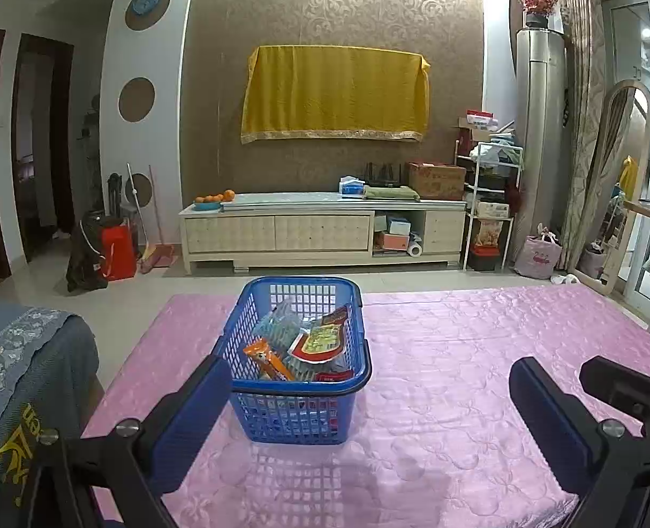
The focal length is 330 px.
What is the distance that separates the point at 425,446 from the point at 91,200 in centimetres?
309.2

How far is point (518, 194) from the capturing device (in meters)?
1.699

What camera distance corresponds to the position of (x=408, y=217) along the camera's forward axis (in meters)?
1.890

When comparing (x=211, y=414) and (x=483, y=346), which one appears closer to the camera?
(x=211, y=414)

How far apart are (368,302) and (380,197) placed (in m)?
1.196

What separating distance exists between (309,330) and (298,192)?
157.8 centimetres

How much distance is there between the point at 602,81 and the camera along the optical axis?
124.6cm

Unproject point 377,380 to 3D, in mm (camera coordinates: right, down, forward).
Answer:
(77, 179, 479)

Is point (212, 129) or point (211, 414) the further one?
point (212, 129)

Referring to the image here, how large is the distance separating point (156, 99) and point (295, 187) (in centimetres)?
111.4

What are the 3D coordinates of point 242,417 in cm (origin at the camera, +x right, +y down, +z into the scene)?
(-9.8, 17.4, 34.0)

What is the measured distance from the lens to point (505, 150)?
5.292 ft

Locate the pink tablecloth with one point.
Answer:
[469, 361]

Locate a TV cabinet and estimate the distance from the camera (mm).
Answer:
[320, 232], 1782 mm

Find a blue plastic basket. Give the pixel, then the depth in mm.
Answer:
(256, 311), 527 mm

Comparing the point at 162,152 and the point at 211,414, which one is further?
the point at 162,152

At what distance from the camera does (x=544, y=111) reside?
4.887 ft

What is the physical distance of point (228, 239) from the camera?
180.4 centimetres

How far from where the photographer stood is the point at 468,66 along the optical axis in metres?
1.723

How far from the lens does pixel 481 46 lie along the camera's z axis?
1666 mm
